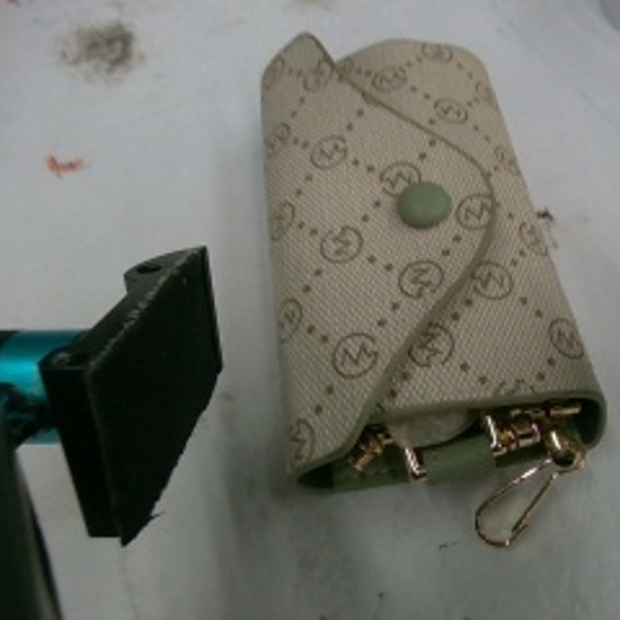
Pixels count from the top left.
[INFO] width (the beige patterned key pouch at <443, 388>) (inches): 2.2
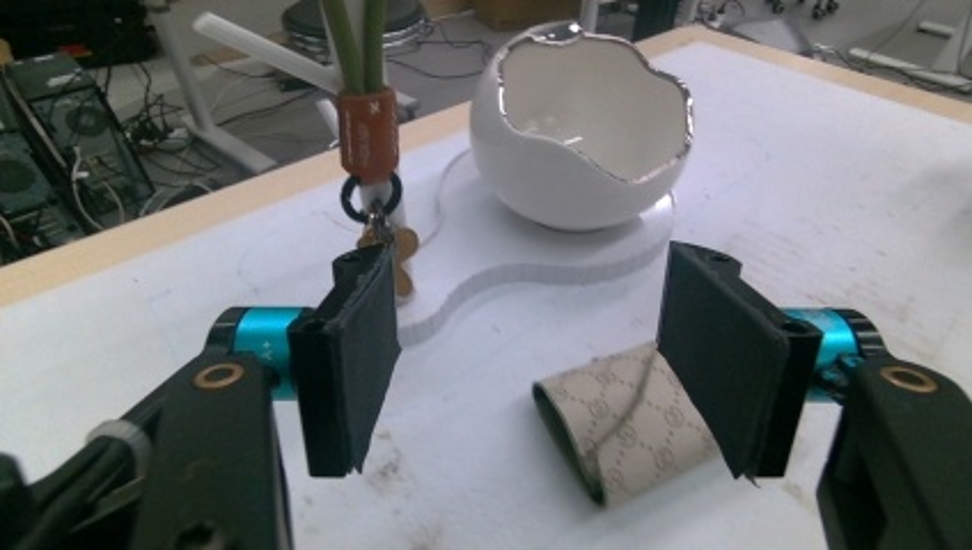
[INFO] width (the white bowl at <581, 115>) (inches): 5.0
